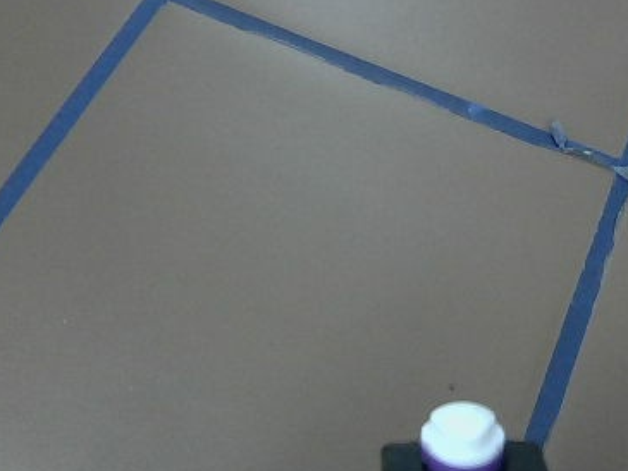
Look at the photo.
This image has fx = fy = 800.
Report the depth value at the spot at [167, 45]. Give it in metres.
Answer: Somewhere near 0.39 metres.
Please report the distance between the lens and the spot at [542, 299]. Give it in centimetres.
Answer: The depth is 34 centimetres.
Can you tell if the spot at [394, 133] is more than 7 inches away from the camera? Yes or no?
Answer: yes
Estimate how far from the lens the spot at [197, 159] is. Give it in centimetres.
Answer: I'd say 37 centimetres.
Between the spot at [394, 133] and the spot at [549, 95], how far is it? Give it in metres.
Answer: Looks like 0.08 metres.
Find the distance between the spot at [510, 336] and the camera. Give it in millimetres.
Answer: Somewhere near 332 millimetres.
